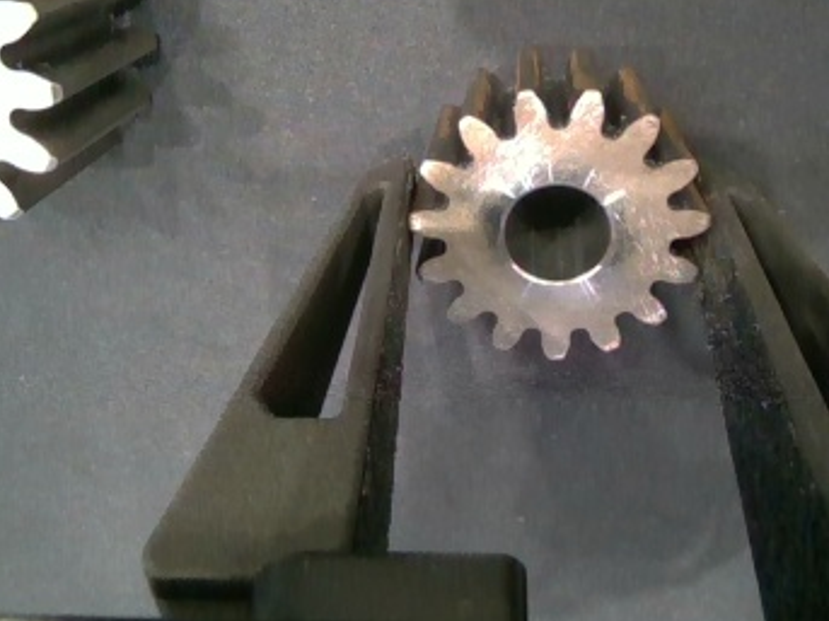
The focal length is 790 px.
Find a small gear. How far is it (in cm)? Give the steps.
Location: (557, 225)
Opposite edges: (452, 282), (669, 128)
Apparent span = √((669 − 452)² + (282 − 128)²) = 266 px
Actual span ≈ 3.9 cm
Depth = focal length × actual span ÷ apparent span = 790 × 3.9 ÷ 266 = 11.6 cm
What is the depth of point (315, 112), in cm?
13.2
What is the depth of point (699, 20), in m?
0.122
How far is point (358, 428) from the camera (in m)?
0.076
